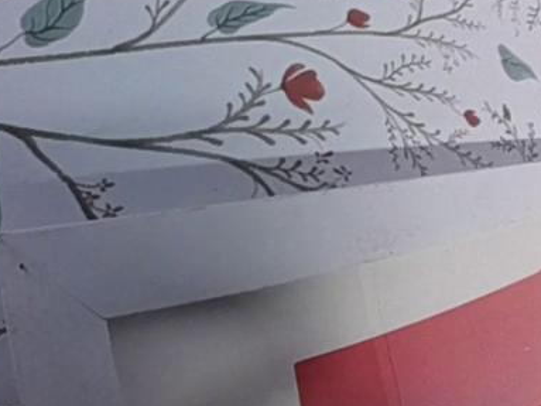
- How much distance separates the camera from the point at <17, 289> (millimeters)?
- around 90 millimeters
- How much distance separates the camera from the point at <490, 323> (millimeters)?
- around 162 millimeters
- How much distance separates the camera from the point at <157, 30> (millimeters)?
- around 127 millimeters
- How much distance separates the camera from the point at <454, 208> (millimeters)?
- around 155 millimeters
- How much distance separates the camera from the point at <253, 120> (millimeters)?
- around 135 millimeters
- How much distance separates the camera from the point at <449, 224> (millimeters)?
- around 154 millimeters
